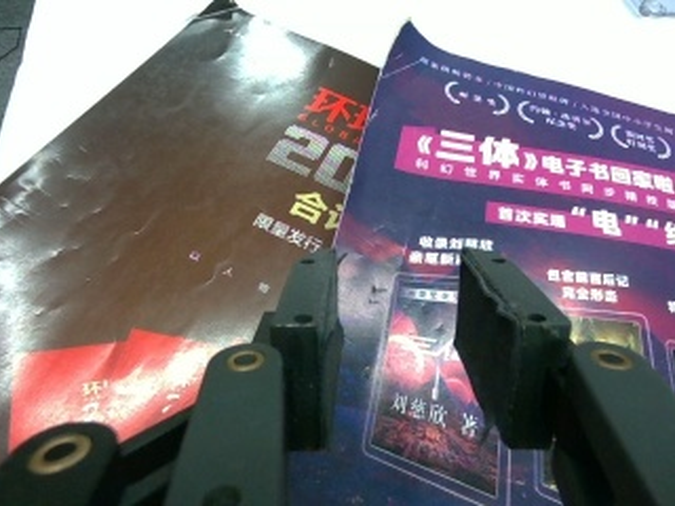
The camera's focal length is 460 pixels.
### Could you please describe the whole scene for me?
Two glossy printed magazines or posters lie next to each other on a white surface, one mostly brown with red areas and the other purple and blue with pink banners. Both carry Chinese text, and the purple one also shows book cover pictures. The black fingers of a gripper reach in from the bottom of the view.

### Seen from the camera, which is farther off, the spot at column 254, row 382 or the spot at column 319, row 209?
My answer is the spot at column 319, row 209.

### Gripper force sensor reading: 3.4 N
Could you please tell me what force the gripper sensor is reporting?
It reports 3.4 N.

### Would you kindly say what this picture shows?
It shows a black two-fingered gripper above two glossy printed items with Chinese text, one brown and one purple, on a white surface.

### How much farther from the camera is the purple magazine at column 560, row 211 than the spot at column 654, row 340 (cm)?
2.4cm farther.

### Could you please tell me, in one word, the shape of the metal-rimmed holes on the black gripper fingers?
Round

